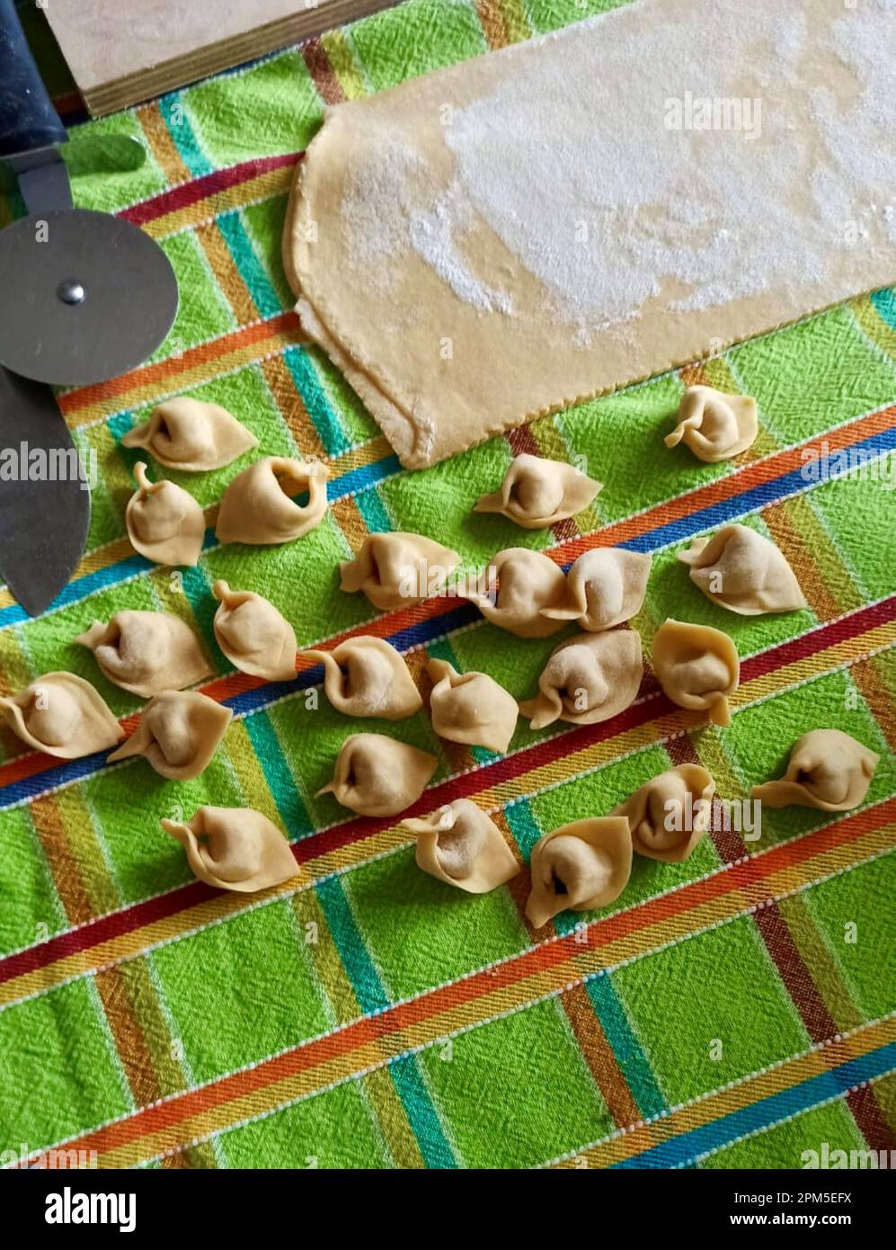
How long is the raw pasta dumpling @ (x=191, y=435)?
Answer:
Along its longest axis, the raw pasta dumpling @ (x=191, y=435) measures 4.4 centimetres.
